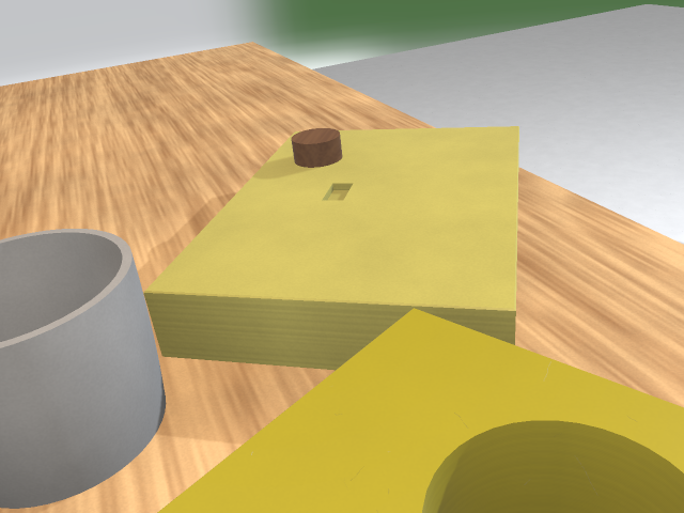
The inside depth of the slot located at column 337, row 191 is 0.3 centimetres.
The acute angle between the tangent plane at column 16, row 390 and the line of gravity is 1°.
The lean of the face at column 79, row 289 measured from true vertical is 2°.
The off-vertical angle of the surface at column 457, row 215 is 90°.
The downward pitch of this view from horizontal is 28°.
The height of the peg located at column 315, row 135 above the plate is 1.2 centimetres.
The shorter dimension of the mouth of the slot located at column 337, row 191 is 0.9 centimetres.
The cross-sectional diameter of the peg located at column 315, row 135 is 2.4 centimetres.
